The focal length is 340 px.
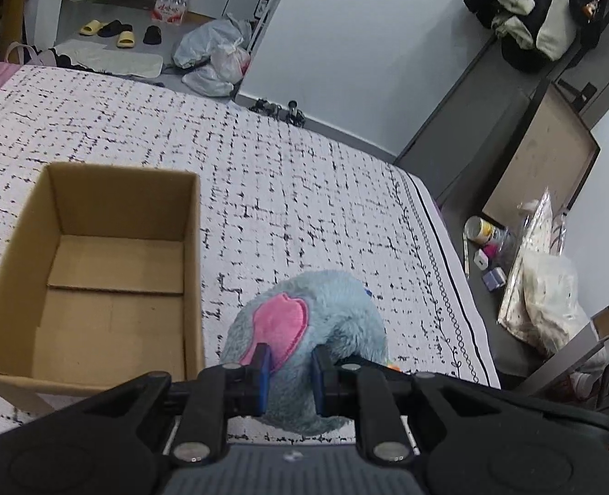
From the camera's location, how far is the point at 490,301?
650 millimetres

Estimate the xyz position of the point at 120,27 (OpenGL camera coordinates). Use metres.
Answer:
(-1.085, 1.361, -1.525)

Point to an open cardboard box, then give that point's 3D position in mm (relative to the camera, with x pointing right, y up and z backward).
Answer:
[22,286], at (-224, -26, -201)

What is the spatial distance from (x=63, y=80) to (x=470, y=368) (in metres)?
0.85

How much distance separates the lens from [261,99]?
1393 mm

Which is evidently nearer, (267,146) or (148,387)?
(148,387)

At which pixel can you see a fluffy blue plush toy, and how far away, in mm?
[324,313], 150 mm

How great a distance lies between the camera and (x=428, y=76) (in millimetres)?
1429

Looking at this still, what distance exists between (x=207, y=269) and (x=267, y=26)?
52.05 inches

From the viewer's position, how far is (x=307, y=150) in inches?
24.30

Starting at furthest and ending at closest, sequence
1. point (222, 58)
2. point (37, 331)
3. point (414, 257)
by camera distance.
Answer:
point (222, 58) → point (414, 257) → point (37, 331)

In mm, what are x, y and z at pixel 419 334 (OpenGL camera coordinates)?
(164, -122, -456)

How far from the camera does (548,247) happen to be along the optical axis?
2.223 feet

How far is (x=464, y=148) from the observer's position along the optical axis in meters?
1.32

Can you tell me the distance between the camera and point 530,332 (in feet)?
2.01

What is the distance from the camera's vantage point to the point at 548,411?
6.4 cm

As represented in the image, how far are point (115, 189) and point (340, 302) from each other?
241mm

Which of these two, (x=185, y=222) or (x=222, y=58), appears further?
(x=222, y=58)

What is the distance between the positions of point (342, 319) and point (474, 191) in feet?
2.53
